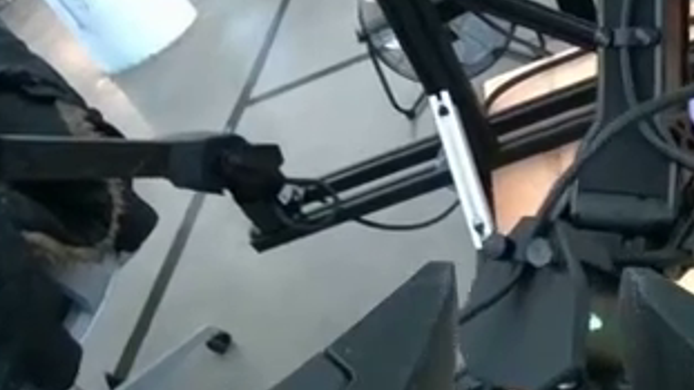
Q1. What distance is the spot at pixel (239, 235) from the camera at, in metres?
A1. 2.679 metres

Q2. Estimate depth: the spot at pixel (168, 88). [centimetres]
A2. 413.9 centimetres

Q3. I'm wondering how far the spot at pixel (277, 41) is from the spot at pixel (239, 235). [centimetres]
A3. 153.3 centimetres

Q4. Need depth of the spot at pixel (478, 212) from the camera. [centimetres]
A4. 66.6 centimetres

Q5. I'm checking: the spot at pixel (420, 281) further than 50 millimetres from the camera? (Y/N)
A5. Y

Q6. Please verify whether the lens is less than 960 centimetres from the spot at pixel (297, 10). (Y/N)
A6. Y

